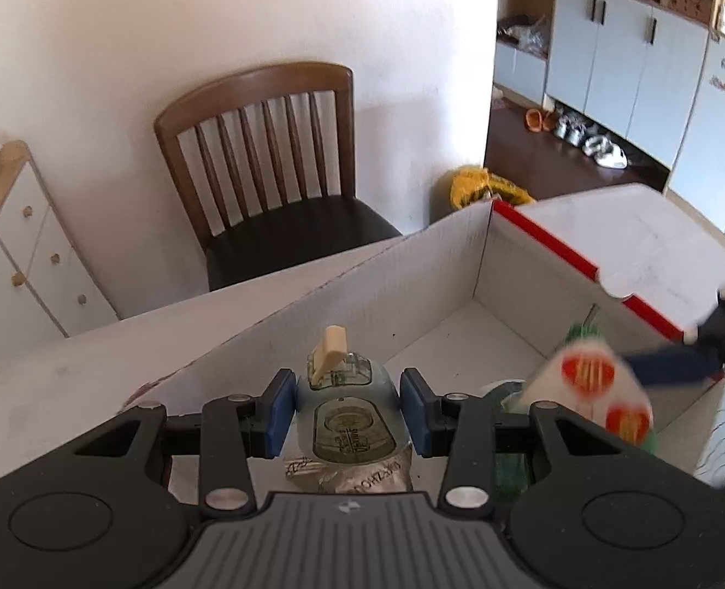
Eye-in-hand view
- Based on this photo, what's the distance between the spot at pixel (487, 149) and the embroidered pouch located at (596, 398)? Use a full sentence.
- The segment joining the spot at pixel (487, 149) and the embroidered pouch located at (596, 398) has a length of 87.9 inches.
- Give an estimate of the distance between the spot at pixel (54, 249) and the blue-grey bottle located at (350, 408). Use a full sentence.
- Going straight from the spot at pixel (54, 249) to the blue-grey bottle located at (350, 408) covers 36.9 inches.
- If I'm looking through this camera, how far away is the blue-grey bottle located at (350, 408)? Use a full sentence.
- Looking through the camera, the blue-grey bottle located at (350, 408) is about 4.9 inches away.
- What's the distance from my viewpoint to the spot at pixel (134, 384)? Use a full sentence.
- The spot at pixel (134, 384) has a depth from the camera of 12.0 inches.
